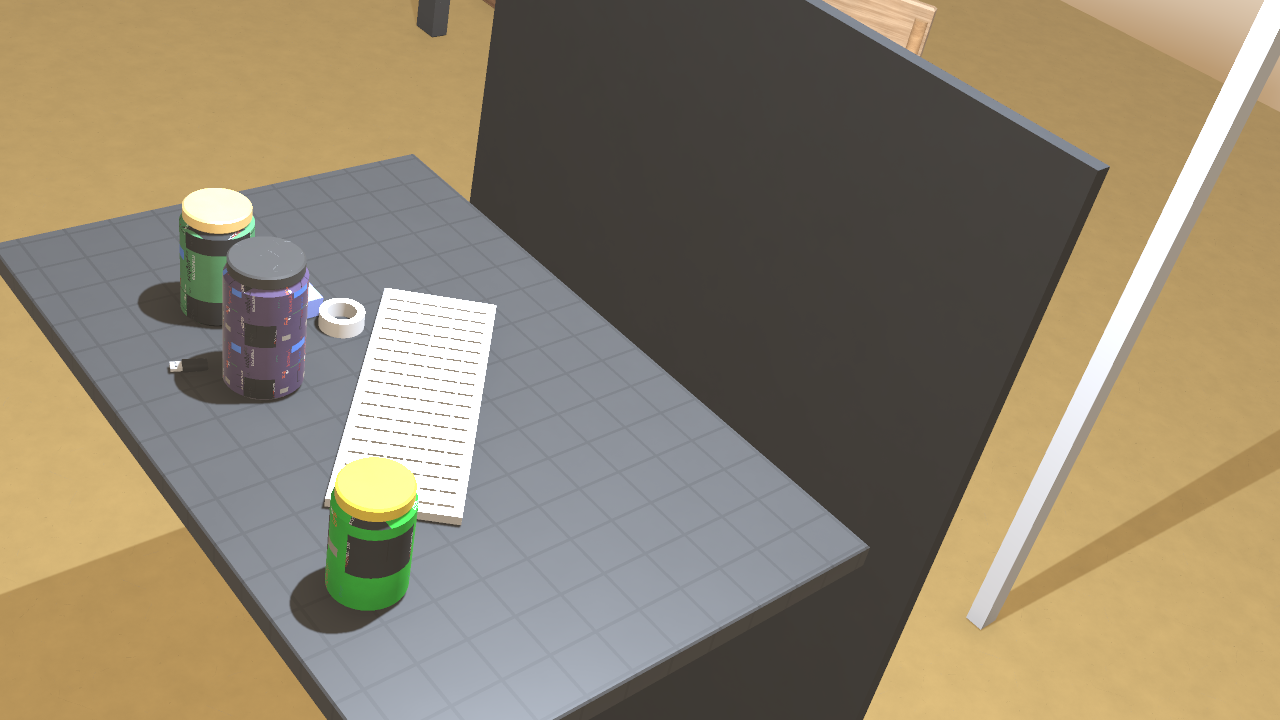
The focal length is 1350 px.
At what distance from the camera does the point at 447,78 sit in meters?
3.975

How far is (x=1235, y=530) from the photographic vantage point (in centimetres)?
295.6

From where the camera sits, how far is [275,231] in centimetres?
163.5

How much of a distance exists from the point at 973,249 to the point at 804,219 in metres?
0.222

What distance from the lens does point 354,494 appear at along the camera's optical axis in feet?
3.702

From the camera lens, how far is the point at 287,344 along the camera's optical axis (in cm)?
135.3

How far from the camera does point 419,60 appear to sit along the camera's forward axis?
13.237 ft

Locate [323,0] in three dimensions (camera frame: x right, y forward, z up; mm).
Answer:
(-993, 4243, 1128)

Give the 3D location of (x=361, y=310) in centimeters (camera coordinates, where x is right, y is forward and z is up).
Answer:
(-31.1, 150.9, 5.5)

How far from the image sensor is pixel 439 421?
138.7 cm

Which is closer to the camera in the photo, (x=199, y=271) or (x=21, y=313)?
(x=199, y=271)

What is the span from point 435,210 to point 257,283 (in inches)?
18.45

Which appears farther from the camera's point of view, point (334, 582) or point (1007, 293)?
point (1007, 293)

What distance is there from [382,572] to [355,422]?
0.246 m

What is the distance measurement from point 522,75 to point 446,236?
263 millimetres

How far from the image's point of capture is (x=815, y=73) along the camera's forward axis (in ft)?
4.645

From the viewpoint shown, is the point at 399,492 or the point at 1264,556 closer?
the point at 399,492
